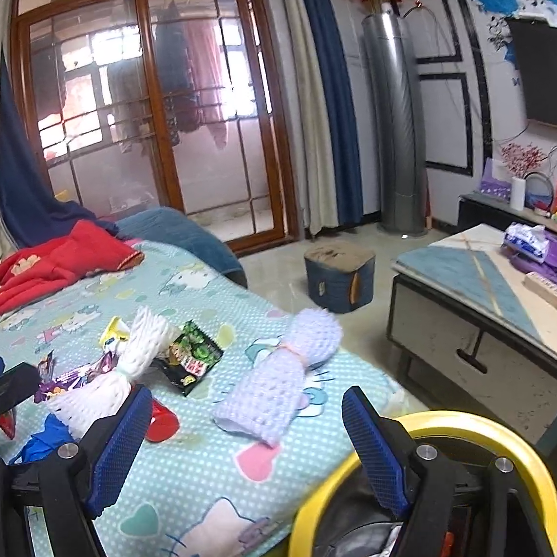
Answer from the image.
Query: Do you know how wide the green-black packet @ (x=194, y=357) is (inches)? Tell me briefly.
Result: Close to 1.8 in.
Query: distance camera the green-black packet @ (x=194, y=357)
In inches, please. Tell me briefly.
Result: The camera is 11.6 in from the green-black packet @ (x=194, y=357).
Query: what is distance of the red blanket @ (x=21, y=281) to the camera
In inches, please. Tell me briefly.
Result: About 21.0 in.
